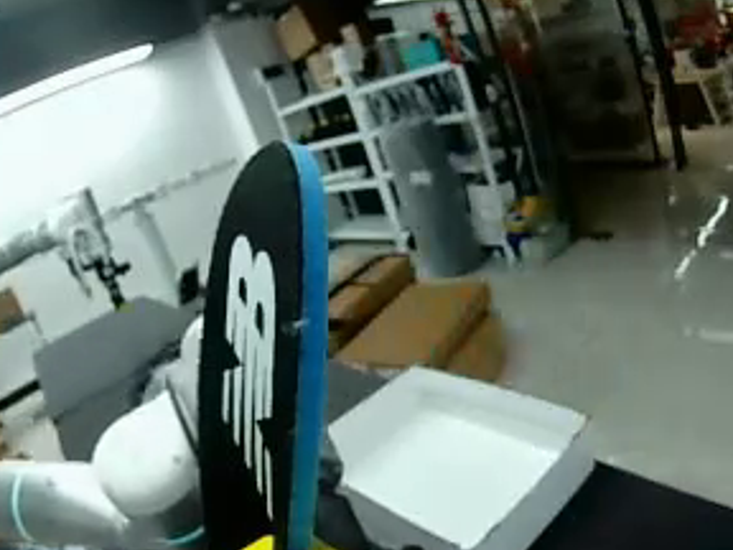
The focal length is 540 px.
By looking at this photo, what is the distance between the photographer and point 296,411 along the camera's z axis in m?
0.102

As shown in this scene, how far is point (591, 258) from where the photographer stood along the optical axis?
3.395m

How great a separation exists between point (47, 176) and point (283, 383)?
16.260 ft

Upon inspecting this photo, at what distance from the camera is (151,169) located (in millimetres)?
4678

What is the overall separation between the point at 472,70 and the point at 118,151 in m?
3.145

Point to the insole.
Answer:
(265,362)

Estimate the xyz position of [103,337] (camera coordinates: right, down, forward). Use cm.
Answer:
(-118.4, 26.1, 221.9)

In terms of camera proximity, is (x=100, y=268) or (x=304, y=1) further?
(x=304, y=1)

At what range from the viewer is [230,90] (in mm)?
5070

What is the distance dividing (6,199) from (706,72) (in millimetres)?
7364

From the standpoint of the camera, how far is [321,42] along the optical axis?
4.625 meters

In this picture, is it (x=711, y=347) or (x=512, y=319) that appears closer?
(x=711, y=347)

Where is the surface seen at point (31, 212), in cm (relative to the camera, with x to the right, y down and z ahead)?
(-287.3, -63.4, 404.5)

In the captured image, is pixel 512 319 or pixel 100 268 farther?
pixel 512 319

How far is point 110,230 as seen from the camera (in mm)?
4176

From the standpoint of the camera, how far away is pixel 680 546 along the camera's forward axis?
53.8 centimetres

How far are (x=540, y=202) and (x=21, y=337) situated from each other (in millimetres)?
4362

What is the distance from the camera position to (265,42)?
16.978 ft
